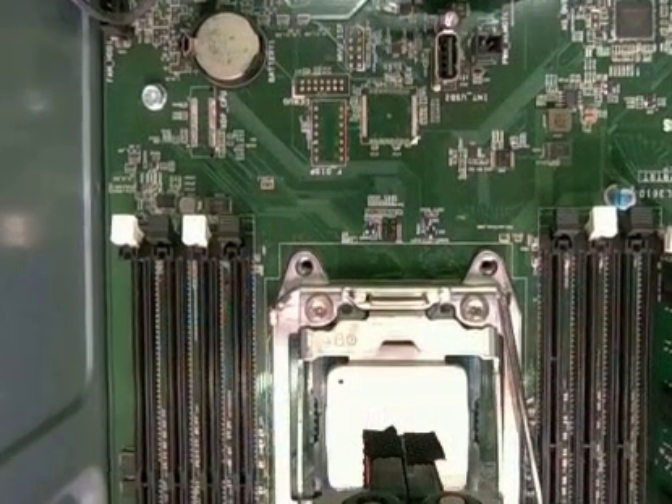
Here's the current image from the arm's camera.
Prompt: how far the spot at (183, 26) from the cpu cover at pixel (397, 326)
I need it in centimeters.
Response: roughly 11 centimeters

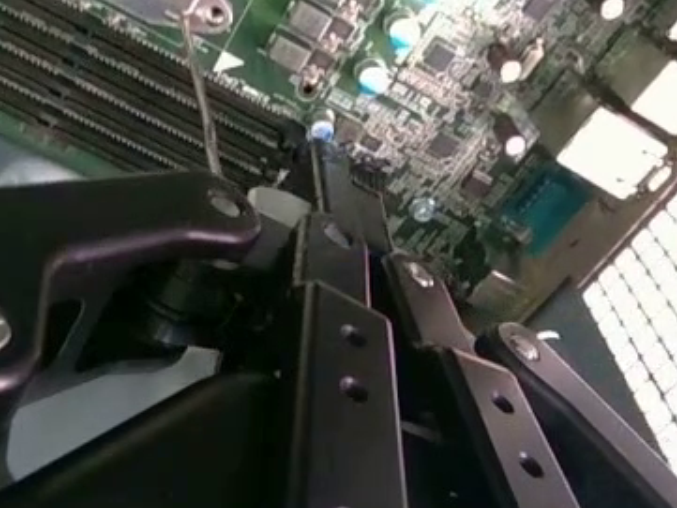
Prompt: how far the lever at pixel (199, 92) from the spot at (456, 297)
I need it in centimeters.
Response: roughly 10 centimeters

